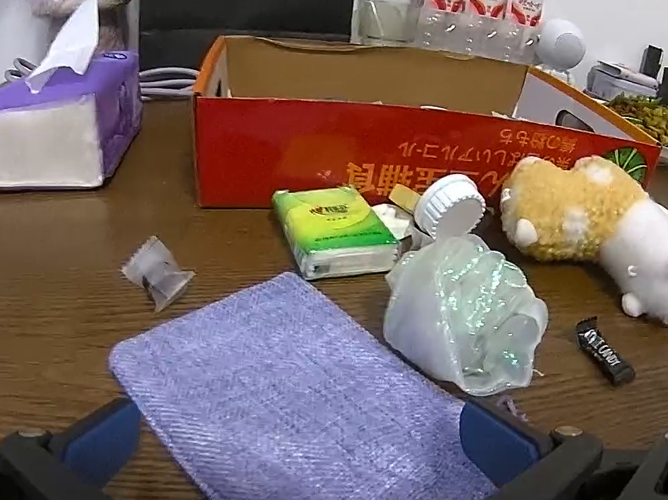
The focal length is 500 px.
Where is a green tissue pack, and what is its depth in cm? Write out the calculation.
Pixel: (334, 232)
Edge pixels: (285, 237), (387, 225)
Span in pixels = sqrt((387 - 285)^2 + (237 - 225)^2) = 103 px
True span ≈ 5.3 cm
Distance = focal length * true span / span in pixels = 500 * 5.3 / 103 = 25.7 cm
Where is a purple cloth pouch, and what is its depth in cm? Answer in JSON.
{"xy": [303, 413], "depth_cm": 17.4}
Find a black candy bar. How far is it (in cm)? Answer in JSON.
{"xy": [603, 351], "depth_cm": 20.9}
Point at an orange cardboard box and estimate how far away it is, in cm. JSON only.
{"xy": [404, 144], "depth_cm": 28.5}
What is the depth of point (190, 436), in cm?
16.5
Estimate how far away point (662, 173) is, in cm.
47.3
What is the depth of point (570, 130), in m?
0.284
